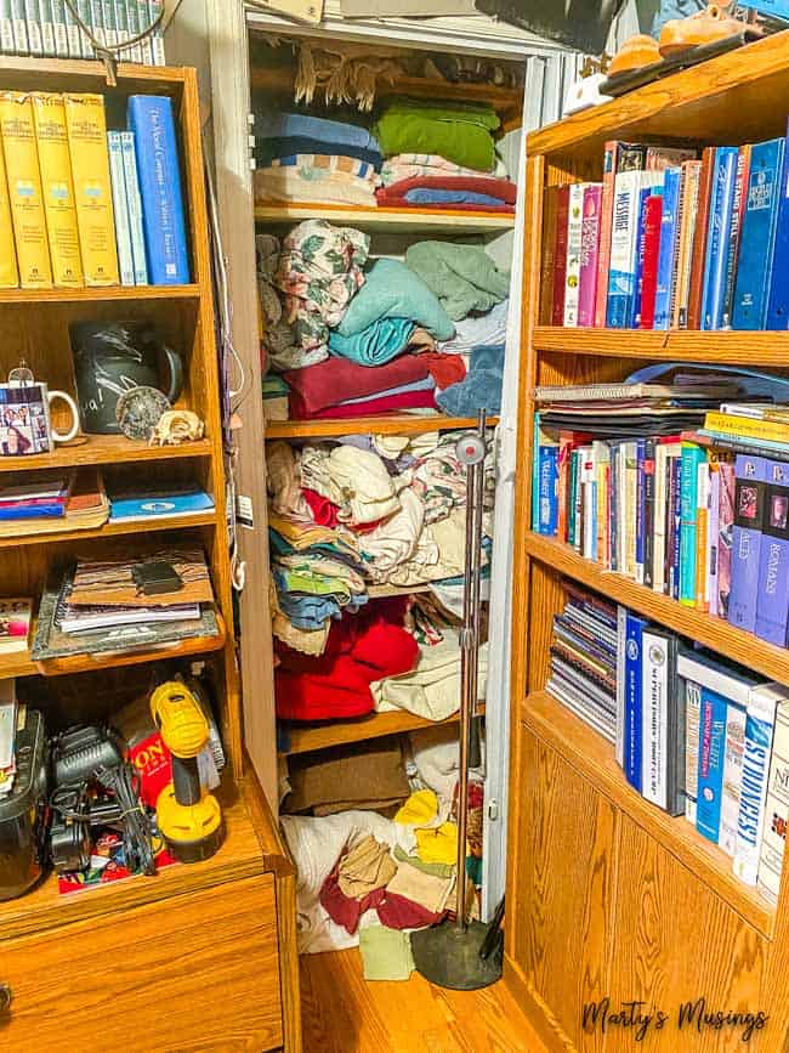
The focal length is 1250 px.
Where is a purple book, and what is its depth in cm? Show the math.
Location: (747, 539)
Endpoints: (742, 628), (749, 454)
Size in the image = sqrt((749 - 742)**2 + (628 - 454)**2) = 174 px
Real size ~ 22.5 cm
Distance = focal length * real size / size in the image = 1250 * 22.5 / 174 = 161.6 cm
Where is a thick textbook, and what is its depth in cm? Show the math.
Location: (160, 190)
Endpoints: (148, 95), (170, 284)
Size in the image = sqrt((170 - 148)**2 + (284 - 95)**2) = 190 px
Real size ~ 26.5 cm
Distance = focal length * real size / size in the image = 1250 * 26.5 / 190 = 174.3 cm
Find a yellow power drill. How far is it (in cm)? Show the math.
Location: (185, 790)
Endpoints: (172, 680), (197, 860)
Size in the image = sqrt((197 - 172)**2 + (860 - 680)**2) = 182 px
Real size ~ 25.9 cm
Distance = focal length * real size / size in the image = 1250 * 25.9 / 182 = 177.9 cm
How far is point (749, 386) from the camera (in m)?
1.775
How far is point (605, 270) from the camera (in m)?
1.839
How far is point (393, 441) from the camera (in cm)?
227.0
